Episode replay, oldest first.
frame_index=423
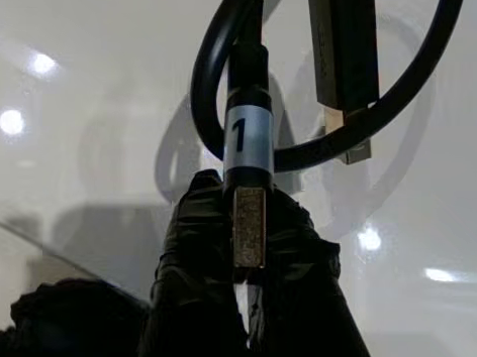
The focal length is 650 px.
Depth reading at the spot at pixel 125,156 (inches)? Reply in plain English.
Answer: The camera sees the spot at pixel 125,156 at a depth of 7.0 inches.
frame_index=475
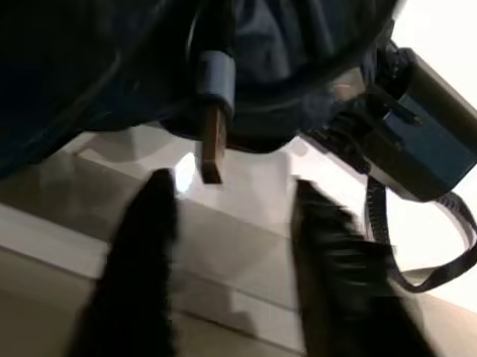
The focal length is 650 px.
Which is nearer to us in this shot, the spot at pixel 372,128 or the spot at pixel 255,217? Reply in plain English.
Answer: Weighing the spot at pixel 372,128 against the spot at pixel 255,217 for camera distance, the nearer is the spot at pixel 372,128.
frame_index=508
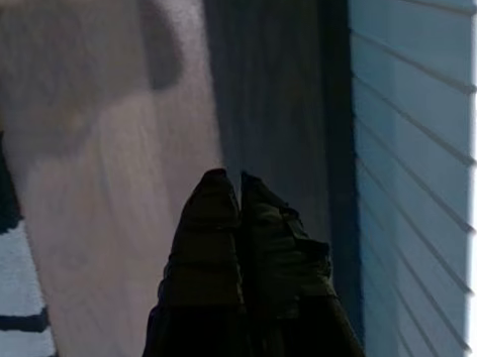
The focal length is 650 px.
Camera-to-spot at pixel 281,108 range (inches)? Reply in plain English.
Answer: The distance from the camera to the spot at pixel 281,108 comes out to 24.2 inches.
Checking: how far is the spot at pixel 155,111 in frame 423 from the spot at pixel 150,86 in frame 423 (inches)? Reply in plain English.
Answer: The straight-line distance between the spot at pixel 155,111 in frame 423 and the spot at pixel 150,86 in frame 423 is 0.3 inches.
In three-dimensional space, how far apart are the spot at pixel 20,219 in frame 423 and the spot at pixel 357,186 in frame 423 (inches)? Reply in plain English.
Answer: From the spot at pixel 20,219 in frame 423 to the spot at pixel 357,186 in frame 423 it is 3.7 inches.
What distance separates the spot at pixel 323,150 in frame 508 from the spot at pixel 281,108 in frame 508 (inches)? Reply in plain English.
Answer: The spot at pixel 323,150 in frame 508 and the spot at pixel 281,108 in frame 508 sit about 2.3 inches from each other.
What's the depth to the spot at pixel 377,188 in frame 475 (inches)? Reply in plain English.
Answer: The camera depth at the spot at pixel 377,188 in frame 475 is 10.0 inches.
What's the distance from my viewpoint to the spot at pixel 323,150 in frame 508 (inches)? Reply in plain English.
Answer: Judging by eye, the spot at pixel 323,150 in frame 508 is 24.9 inches from the camera.
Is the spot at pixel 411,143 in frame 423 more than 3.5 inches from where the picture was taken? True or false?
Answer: True
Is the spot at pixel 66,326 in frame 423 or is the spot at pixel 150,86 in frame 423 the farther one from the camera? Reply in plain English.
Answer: As for the spot at pixel 66,326 in frame 423 and the spot at pixel 150,86 in frame 423, the farther away is the spot at pixel 66,326 in frame 423.
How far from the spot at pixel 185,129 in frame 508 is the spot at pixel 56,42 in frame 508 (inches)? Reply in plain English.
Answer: Straight-line distance, the spot at pixel 56,42 in frame 508 to the spot at pixel 185,129 in frame 508: 5.5 inches.
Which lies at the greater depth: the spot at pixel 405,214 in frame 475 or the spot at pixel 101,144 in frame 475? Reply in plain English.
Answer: Of the spot at pixel 405,214 in frame 475 and the spot at pixel 101,144 in frame 475, the more remote from the camera is the spot at pixel 405,214 in frame 475.
